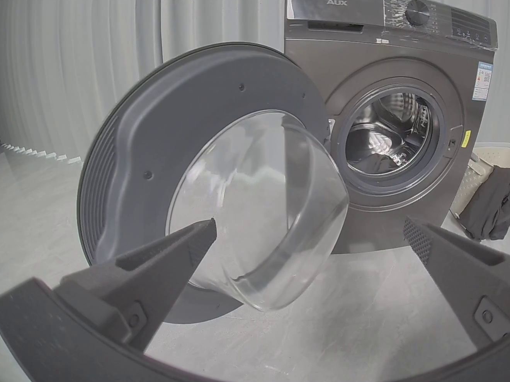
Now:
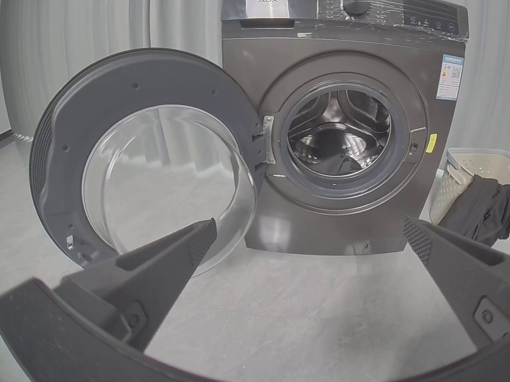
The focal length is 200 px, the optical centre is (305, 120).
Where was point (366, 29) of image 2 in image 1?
[423, 38]
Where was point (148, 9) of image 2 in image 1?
[158, 6]
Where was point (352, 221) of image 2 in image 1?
[395, 215]
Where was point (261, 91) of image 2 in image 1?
[327, 93]
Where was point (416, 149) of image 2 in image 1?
[454, 144]
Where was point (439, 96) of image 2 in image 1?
[474, 97]
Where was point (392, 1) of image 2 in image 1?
[443, 13]
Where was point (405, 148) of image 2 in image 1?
[445, 144]
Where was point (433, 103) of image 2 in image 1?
[469, 104]
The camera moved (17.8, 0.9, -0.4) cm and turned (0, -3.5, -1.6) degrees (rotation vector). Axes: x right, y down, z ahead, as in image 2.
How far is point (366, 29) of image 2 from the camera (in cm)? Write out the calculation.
In image 1: (423, 38)
Lens distortion: too large to triangulate
Depth: about 39.6 cm
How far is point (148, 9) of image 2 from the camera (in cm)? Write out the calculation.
In image 1: (158, 6)
Lens distortion: too large to triangulate
Depth: about 81.0 cm
